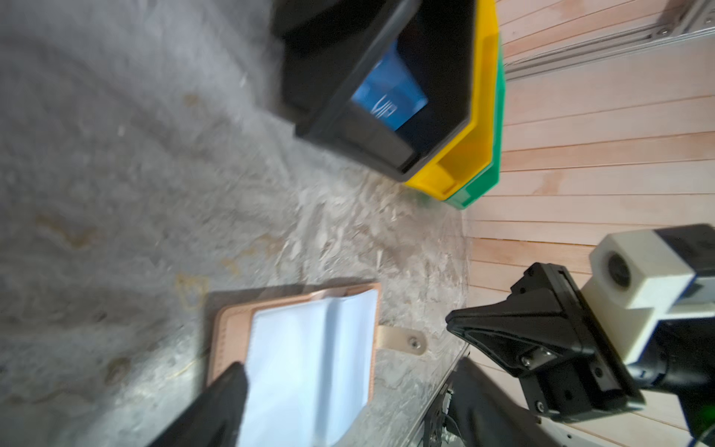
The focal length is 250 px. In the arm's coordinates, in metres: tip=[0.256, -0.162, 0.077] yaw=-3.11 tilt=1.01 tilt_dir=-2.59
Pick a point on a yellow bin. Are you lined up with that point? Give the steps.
Yellow bin: at (463, 159)
Where the gripper would land if it went straight down: (264, 340)
Gap right in the picture ≈ 0.243 m
Gap up in the picture ≈ 0.122 m
Picture right, in the arm's axes = (cos(yaw), sin(yaw)) = (cos(-3.11), sin(-3.11)) = (-1.000, -0.032)
Picture up, in the arm's axes = (-sin(yaw), cos(yaw)) = (0.032, -1.000)
Move = gap right × picture right + gap up × picture up = 0.243 × (-1.000, -0.032) + 0.122 × (0.032, -1.000) = (-0.239, -0.130) m
Goal = tip + move = (0.256, -0.162) + (-0.239, -0.130) = (0.017, -0.292) m
Distance to move = √((-0.239)² + (-0.130)²) = 0.272 m
Lined up (within 0.02 m)? 0.272 ≥ 0.02, so no
